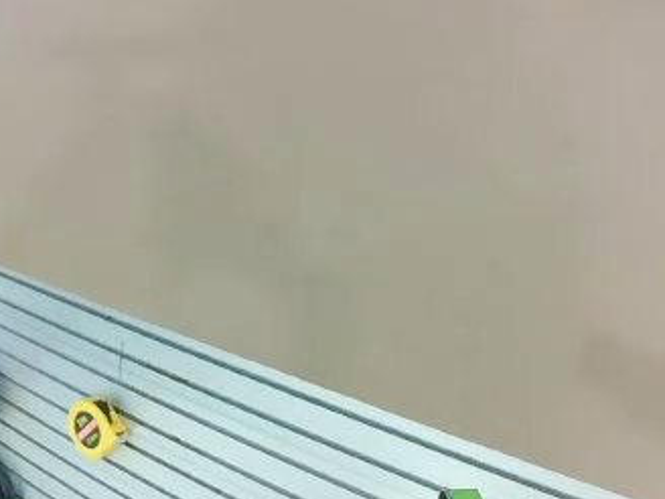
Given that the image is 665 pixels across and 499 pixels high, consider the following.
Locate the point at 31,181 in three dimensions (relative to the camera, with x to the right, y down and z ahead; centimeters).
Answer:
(-21.9, -5.2, 50.9)

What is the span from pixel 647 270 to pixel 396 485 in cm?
29.6

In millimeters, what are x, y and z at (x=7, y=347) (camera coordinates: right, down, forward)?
(-364, 109, 768)

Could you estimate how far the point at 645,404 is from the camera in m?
0.318

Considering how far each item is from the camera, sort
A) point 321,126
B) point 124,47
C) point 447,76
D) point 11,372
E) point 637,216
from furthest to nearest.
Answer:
point 11,372 > point 124,47 > point 321,126 > point 447,76 > point 637,216

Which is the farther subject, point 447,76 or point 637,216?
point 447,76

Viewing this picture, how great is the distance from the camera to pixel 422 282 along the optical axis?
0.369 meters

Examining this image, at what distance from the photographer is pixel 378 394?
387 mm

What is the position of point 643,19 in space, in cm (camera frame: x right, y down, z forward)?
(14.0, -10.3, 29.9)

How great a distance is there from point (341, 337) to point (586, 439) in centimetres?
14.0

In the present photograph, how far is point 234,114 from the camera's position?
413mm

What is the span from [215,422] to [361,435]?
0.474 feet

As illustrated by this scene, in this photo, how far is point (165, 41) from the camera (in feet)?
1.414

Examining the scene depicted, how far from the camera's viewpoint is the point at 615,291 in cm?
32.1

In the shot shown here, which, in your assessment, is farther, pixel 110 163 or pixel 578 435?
pixel 110 163

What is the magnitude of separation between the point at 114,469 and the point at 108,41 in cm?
44.4

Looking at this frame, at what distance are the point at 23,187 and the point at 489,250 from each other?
347 millimetres

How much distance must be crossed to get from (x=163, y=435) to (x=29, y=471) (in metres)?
0.242

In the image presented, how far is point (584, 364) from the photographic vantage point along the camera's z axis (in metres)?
0.331

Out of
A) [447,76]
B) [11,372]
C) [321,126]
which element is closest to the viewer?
[447,76]

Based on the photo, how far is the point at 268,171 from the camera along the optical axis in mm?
406

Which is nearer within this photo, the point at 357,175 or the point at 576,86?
the point at 576,86

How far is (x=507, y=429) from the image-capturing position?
353 mm
